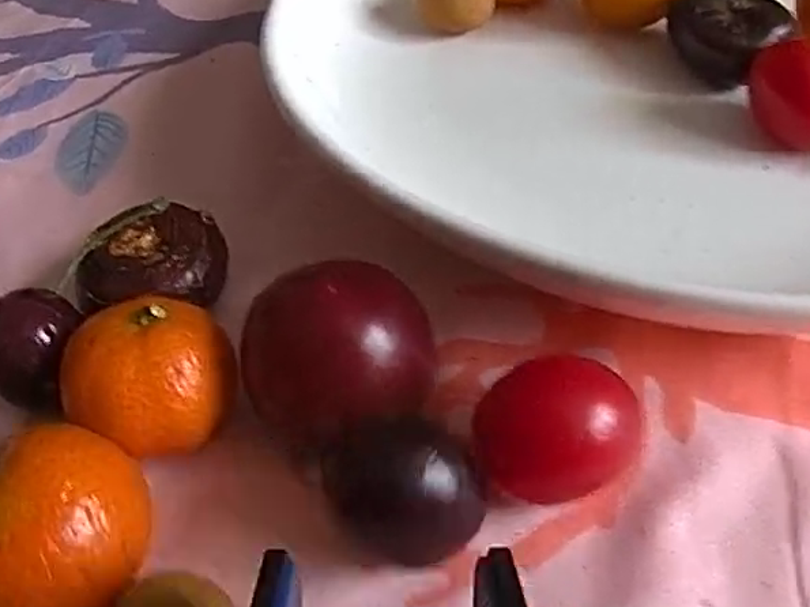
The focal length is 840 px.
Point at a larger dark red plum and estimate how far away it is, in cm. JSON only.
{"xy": [341, 353], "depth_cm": 15.8}
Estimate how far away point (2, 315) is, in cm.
17.9
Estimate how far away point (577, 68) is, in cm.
24.9
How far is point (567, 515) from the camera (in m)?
0.164
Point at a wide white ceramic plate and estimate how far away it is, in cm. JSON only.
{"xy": [515, 183], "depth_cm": 21.6}
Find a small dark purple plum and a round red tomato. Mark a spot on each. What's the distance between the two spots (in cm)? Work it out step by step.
Small dark purple plum: pixel (409, 489), depth: about 14.5 cm
Round red tomato: pixel (558, 428), depth: about 15.2 cm
Gap in the image plane: about 2.9 cm
Depth gap = 15.2 - 14.5 = 0.7 cm
Distance = sqrt(gap in the image plane^2 + depth gap^2) = sqrt(2.9^2 + 0.7^2) = 3.0 cm
